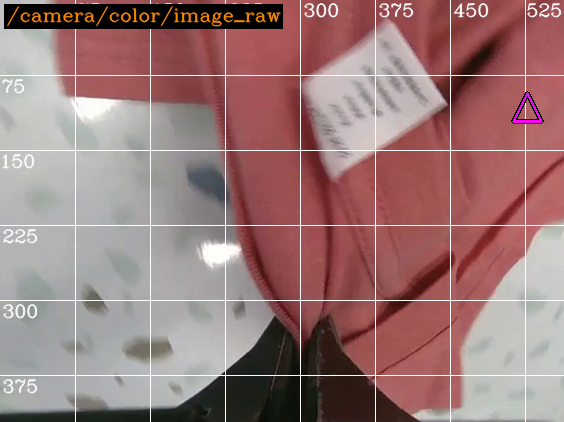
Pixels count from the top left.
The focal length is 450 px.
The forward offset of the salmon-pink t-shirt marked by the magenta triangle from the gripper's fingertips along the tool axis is 5.6 centimetres.
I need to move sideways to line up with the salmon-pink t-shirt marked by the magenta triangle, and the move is 7.7 centimetres to the right.
